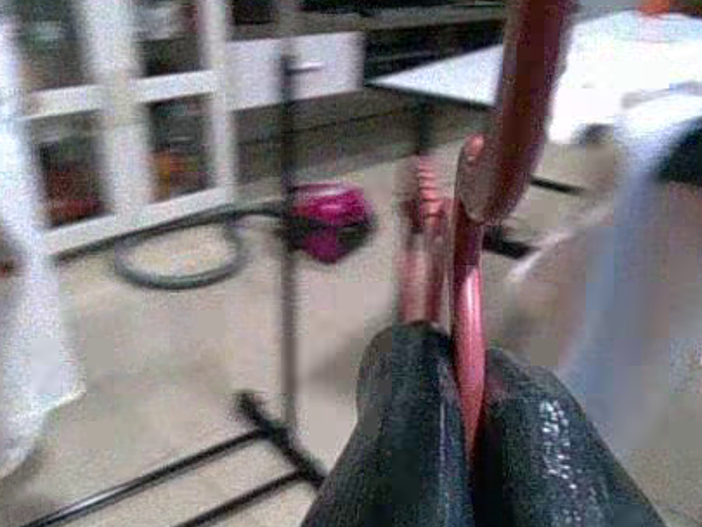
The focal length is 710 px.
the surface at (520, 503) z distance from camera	61 millimetres.
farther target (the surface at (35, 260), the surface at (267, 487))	The surface at (267, 487).
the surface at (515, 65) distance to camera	64 millimetres.
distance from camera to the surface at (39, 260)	881 millimetres.
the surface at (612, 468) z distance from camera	64 millimetres.
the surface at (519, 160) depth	68 millimetres.
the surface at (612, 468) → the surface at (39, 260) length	910 millimetres.
